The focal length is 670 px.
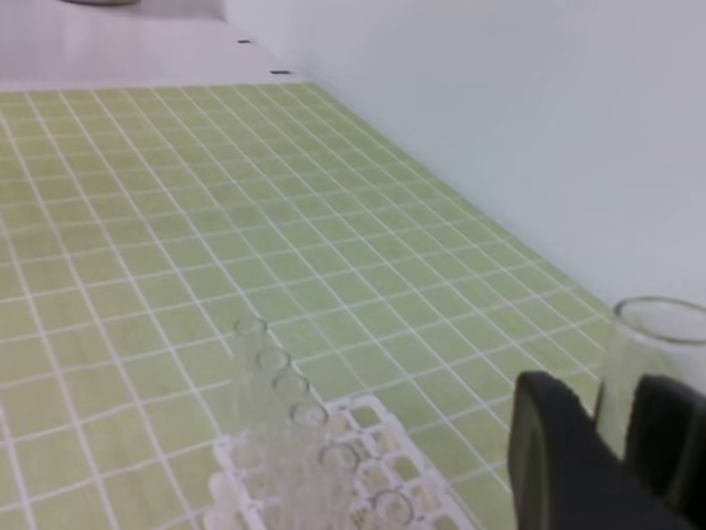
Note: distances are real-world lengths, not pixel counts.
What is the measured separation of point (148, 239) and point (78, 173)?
0.446 ft

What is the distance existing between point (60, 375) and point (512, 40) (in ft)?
1.800

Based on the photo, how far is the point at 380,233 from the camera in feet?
2.296

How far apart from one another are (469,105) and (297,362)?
0.420 meters

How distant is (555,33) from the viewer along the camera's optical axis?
66.3cm

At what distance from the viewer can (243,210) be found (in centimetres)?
68.7

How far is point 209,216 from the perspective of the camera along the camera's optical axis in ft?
2.174

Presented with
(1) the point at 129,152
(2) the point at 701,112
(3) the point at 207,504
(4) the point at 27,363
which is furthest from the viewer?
(1) the point at 129,152

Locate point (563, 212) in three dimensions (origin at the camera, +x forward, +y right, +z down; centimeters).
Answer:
(69.7, 22.9, -7.4)

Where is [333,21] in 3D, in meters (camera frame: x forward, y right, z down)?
(0.983, -0.012, -0.382)

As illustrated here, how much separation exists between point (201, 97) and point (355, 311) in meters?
0.477

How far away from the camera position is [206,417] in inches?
17.76

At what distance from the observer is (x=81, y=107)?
81.6cm

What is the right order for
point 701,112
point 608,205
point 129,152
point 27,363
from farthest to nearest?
point 129,152, point 608,205, point 701,112, point 27,363

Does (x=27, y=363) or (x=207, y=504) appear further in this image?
(x=27, y=363)

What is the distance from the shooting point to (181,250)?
0.608 meters

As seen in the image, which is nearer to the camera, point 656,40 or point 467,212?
point 656,40

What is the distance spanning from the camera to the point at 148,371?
1.563 ft

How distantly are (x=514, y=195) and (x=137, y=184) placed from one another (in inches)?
15.96

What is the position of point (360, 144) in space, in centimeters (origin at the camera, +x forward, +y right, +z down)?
(88.3, 2.4, -18.4)

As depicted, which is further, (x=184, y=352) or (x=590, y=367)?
(x=590, y=367)

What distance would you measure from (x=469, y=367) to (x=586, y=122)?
0.281m

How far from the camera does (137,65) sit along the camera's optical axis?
3.222 ft
